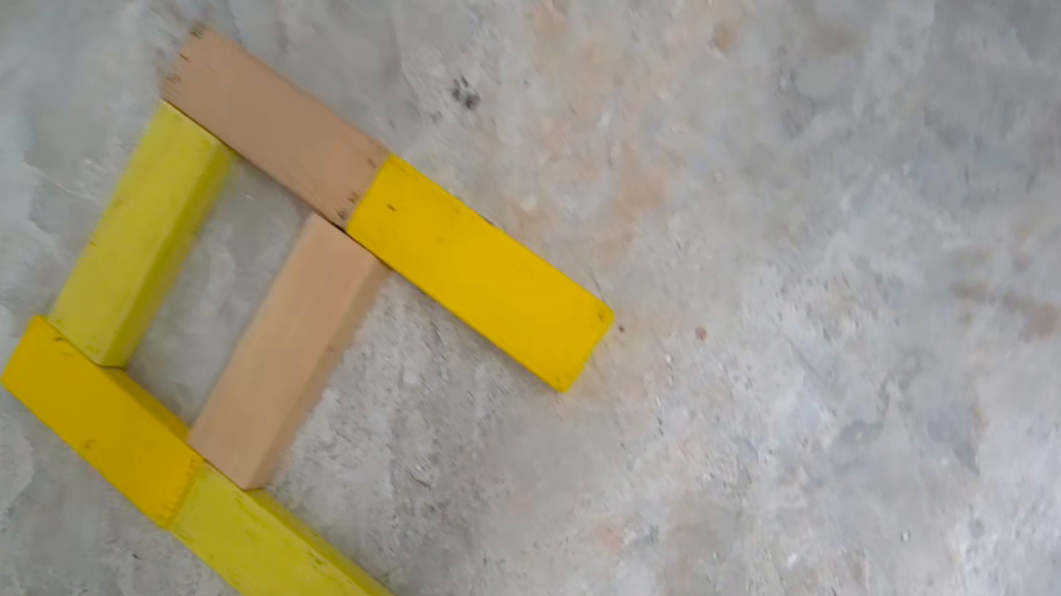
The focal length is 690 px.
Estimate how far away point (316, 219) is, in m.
0.230
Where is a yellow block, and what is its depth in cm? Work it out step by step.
Location: (418, 229)
Edge pixels: (367, 193), (589, 353)
Size in the image = √((589 - 367)² + (353 - 193)²) = 274 px
Actual size ≈ 8.7 cm
Distance = focal length × actual size / size in the image = 690 × 8.7 / 274 = 21.9 cm
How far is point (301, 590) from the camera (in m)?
0.229
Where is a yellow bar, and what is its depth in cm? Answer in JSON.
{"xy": [307, 587], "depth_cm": 22.8}
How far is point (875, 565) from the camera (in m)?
0.205
